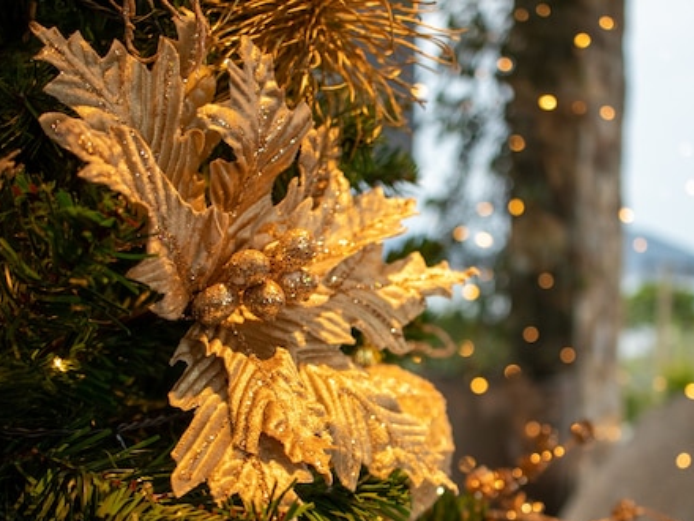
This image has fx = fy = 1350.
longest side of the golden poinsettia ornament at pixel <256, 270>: 230 mm
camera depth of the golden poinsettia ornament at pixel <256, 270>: 554 mm
